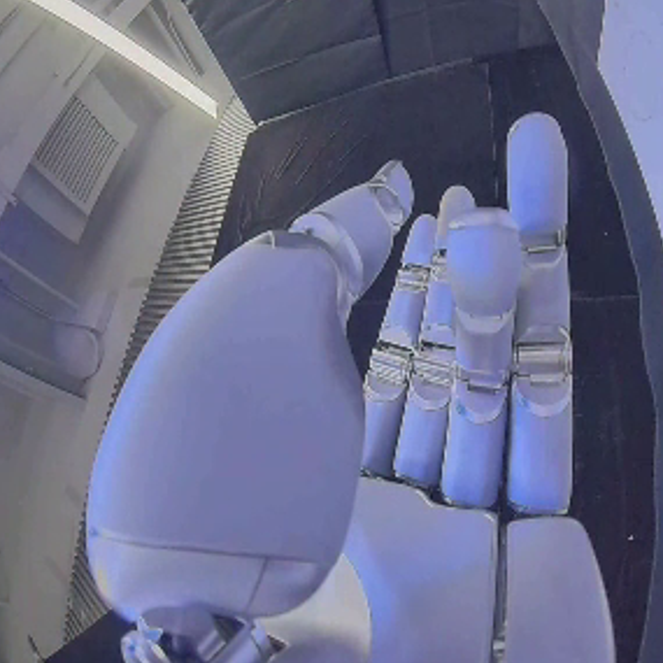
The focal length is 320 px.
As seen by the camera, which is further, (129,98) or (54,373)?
(129,98)

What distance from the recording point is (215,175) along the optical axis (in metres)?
1.32

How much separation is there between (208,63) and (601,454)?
2.76 m

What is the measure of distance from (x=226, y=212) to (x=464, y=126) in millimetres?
894

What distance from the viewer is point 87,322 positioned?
4.195 ft

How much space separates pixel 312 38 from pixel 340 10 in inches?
5.80

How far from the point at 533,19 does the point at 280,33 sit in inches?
36.13

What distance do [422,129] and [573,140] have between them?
45.6 cm

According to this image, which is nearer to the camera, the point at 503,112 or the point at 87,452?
the point at 503,112

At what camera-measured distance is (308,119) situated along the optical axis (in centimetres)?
115.9

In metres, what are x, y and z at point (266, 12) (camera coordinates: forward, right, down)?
(0.919, -0.246, -0.940)

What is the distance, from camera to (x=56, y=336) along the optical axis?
1.19 meters

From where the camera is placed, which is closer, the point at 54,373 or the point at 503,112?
the point at 503,112

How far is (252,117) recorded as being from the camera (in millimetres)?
1318

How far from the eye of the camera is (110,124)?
1399 millimetres

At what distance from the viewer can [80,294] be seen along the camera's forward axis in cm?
129.0

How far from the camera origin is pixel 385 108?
0.99 meters

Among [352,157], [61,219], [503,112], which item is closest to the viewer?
[503,112]

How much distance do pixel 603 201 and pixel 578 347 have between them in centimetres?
31.8

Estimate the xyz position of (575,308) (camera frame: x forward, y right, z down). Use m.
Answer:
(0.584, 0.544, -0.030)

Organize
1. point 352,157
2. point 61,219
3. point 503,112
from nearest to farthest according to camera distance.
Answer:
point 503,112
point 352,157
point 61,219

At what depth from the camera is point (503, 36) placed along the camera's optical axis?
78.3cm

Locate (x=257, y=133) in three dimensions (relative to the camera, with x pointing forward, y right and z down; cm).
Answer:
(129.5, -34.0, -71.2)
